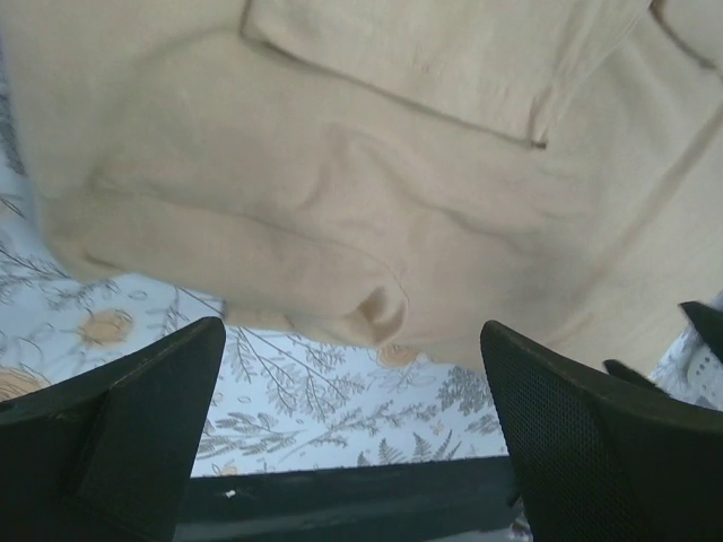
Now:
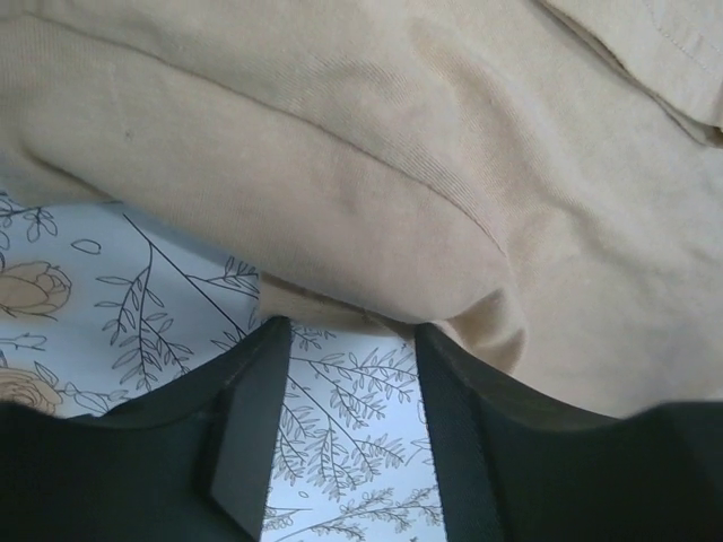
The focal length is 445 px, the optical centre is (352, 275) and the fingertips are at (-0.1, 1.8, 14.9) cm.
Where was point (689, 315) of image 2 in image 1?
[553, 254]
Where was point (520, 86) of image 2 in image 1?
[392, 145]
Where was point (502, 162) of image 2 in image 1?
[389, 193]
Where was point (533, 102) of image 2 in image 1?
[404, 151]
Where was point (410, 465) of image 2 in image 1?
[370, 390]
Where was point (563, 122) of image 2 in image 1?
[426, 158]
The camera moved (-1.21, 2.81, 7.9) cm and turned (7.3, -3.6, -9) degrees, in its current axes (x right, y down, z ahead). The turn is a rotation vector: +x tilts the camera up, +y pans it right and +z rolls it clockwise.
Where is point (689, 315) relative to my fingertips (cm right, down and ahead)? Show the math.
In image 1: (553, 254)
Lens distortion: small
With the camera's turn undone = (553, 254) rotated by (-7.3, 3.6, 9) degrees = (585, 346)
Disparity in x = 585 - 689 = -104 px
Pixels from centre = 585 - 352 = 233 px
Depth = (focal length * move right - pixels from centre * move ahead) / disparity = (445 * (-1.21) - 233 * 7.9) / (-104) = (-538.45 - 1840.7) / (-104) = -2379.15 / (-104) = 22.9 cm
Right of the camera: about 17.6 cm
Down from the camera: about 2.1 cm
Offset = (right, down, depth) - fingertips = (17.6, 2.1, 22.9) - (-0.1, 1.8, 14.9) = (17.7, 0.3, 8.0) cm
Between the fingers? no
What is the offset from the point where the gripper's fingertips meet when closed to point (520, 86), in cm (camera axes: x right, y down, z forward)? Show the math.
In image 1: (392, 145)
Lens distortion: small
With the camera's turn undone = (392, 145) rotated by (-7.3, 3.6, 9) degrees = (434, 213)
Disparity in y = 213 - 86 = 127 px
Pixels from centre = 213 - 275 = -62 px
Depth = (focal length * move down - pixels from centre * move ahead) / disparity = (445 * 2.81 - (-62) * 7.9) / 127 = (1250.45 - (-489.8)) / 127 = 1740.25 / 127 = 13.7 cm
Right of the camera = (x - centre x) * depth / focal length = (520 - 352) * 13.7 / 445 = 5.2 cm
Down from the camera = (y - centre y) * depth / focal length = (86 - 275) * 13.7 / 445 = -5.8 cm
Offset = (right, down, depth) - fingertips = (5.2, -5.8, 13.7) - (-0.1, 1.8, 14.9) = (5.3, -7.6, -1.2) cm
Between the fingers? no
